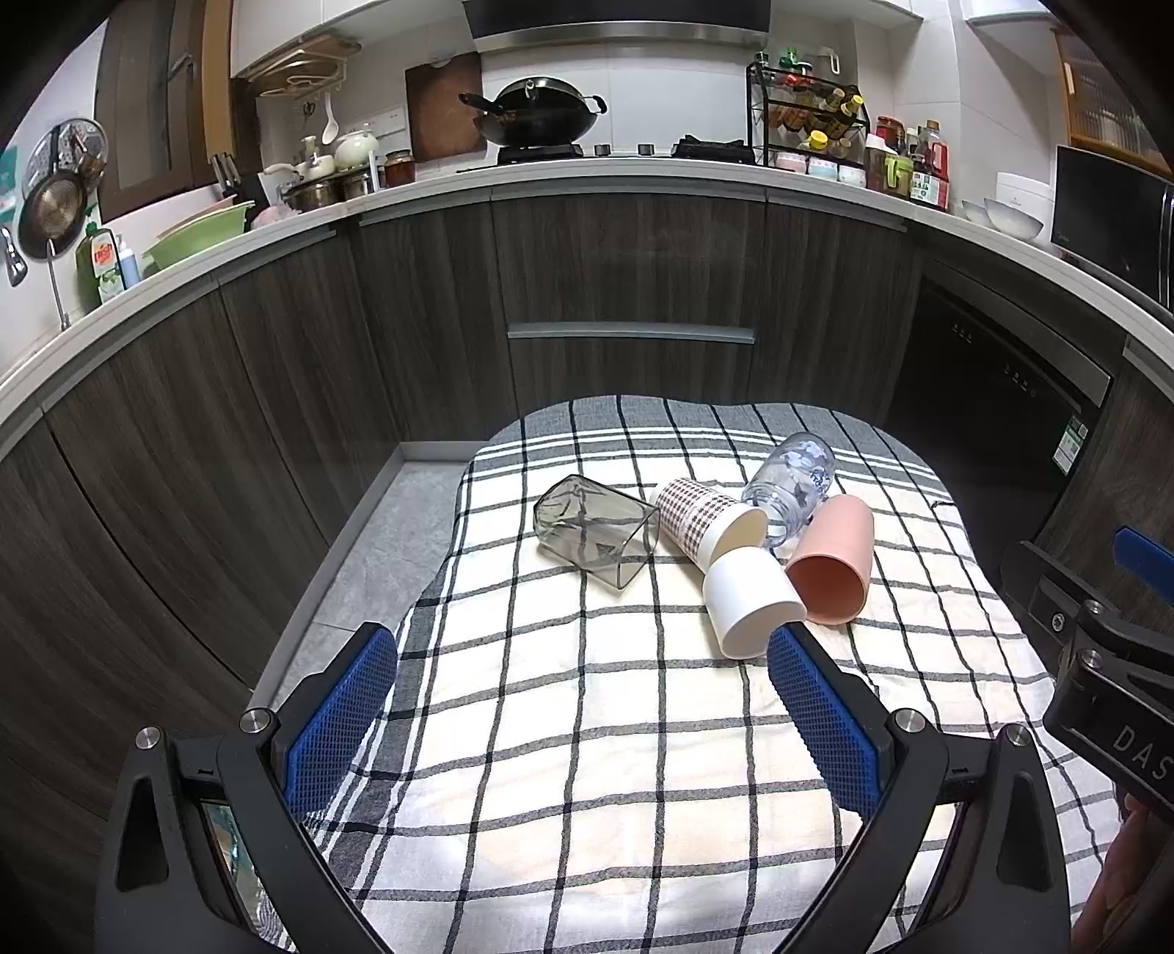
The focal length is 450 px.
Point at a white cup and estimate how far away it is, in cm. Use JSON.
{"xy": [749, 602], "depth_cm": 28.4}
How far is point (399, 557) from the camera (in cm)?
105.3
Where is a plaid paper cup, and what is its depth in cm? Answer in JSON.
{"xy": [705, 518], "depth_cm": 34.7}
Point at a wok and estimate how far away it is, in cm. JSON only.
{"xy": [540, 111], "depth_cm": 76.8}
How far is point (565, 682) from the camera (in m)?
0.306
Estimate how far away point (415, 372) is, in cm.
112.4
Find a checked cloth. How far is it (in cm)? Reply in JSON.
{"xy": [588, 734], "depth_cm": 27.3}
